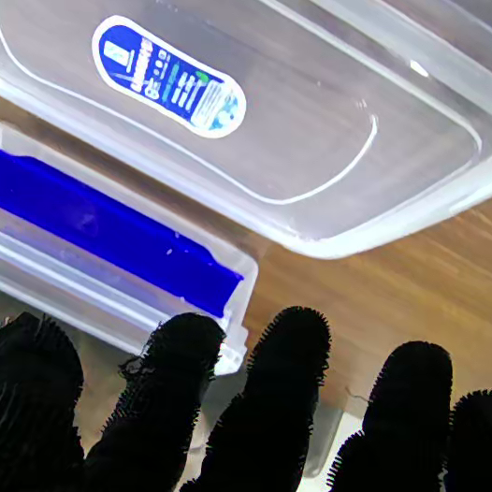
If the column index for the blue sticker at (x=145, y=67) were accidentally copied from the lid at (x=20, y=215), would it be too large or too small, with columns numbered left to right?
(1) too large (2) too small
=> (2) too small
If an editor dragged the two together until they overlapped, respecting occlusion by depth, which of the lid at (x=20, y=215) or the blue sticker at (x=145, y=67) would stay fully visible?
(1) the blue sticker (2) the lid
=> (1) the blue sticker
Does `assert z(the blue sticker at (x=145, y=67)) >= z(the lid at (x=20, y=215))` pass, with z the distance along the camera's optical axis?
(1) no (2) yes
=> (1) no
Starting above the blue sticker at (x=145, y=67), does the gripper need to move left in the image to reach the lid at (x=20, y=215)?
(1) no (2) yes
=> (2) yes
